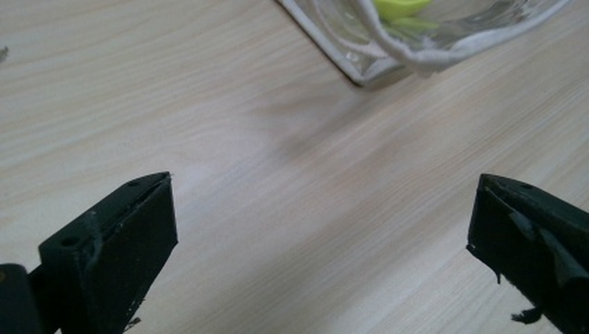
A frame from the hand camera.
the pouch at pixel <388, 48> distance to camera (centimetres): 12
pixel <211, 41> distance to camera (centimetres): 24
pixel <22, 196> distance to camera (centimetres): 17
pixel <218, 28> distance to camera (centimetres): 25
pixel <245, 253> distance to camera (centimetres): 17
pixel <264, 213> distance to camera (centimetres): 18
